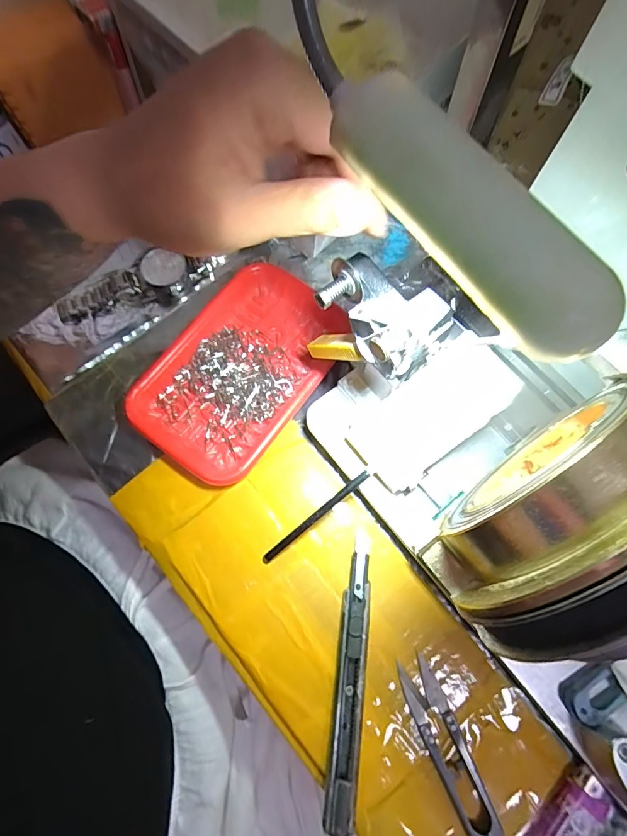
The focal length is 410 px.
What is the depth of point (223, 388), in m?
0.309
